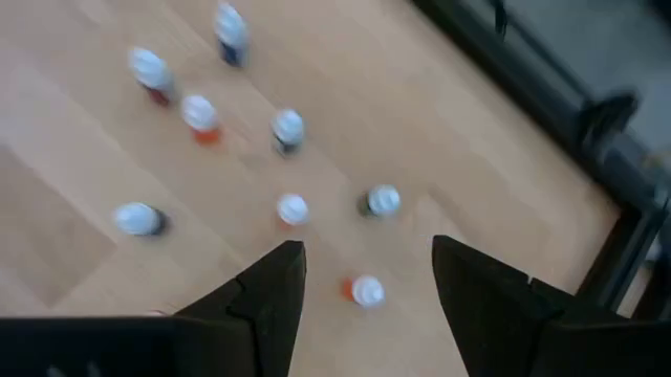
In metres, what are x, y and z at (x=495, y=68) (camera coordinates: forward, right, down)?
(0.283, 0.134, -0.103)

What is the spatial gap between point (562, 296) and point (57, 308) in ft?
0.819

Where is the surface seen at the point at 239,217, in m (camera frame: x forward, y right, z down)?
(0.227, -0.065, 0.018)

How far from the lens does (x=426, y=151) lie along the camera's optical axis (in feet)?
0.869

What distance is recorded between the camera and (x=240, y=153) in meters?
0.237

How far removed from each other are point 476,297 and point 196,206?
0.629 feet

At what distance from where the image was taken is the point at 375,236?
24.4cm

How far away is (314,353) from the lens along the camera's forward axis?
218 millimetres

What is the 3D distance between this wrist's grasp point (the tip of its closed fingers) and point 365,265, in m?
0.134

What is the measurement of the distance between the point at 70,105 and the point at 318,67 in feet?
0.560

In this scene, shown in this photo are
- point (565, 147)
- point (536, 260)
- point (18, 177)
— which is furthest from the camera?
point (565, 147)

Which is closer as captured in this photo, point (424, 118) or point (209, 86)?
point (209, 86)

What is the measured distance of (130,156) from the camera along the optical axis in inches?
8.68

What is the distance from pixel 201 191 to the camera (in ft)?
0.739

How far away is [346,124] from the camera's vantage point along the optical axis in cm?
25.8

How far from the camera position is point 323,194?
9.59 inches

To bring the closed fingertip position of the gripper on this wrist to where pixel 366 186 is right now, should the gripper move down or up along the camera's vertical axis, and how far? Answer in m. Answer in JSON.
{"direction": "up", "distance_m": 0.021}

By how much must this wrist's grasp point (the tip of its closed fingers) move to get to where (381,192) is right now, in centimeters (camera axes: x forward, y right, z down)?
(10.5, 1.7, -1.8)

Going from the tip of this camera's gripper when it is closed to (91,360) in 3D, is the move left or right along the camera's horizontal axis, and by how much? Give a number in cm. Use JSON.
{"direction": "left", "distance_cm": 3.6}

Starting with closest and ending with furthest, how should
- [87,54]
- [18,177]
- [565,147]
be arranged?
[18,177] < [87,54] < [565,147]

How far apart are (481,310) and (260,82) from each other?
0.734 ft

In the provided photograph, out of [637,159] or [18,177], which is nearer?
[18,177]

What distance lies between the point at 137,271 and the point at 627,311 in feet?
1.153

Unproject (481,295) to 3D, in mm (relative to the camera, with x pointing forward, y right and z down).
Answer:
(76, 33, 24)

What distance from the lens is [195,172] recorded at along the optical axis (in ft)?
0.745

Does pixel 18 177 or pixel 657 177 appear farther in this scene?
pixel 657 177

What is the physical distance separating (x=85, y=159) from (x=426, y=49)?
26.6 centimetres
